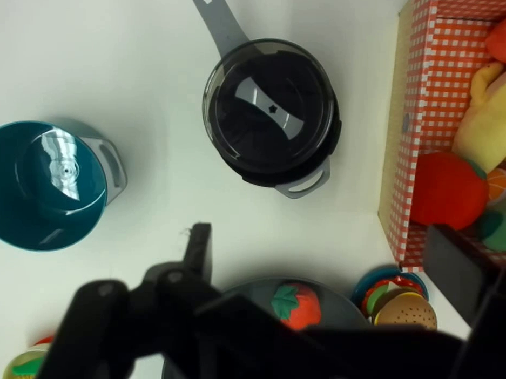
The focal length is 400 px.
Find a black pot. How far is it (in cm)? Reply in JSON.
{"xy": [247, 171], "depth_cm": 35.3}
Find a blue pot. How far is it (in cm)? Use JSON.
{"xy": [36, 206], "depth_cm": 41.4}
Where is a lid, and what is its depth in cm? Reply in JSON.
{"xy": [265, 106], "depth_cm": 32.5}
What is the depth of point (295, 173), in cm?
35.6
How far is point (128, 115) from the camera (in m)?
0.410
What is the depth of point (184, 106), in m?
0.414
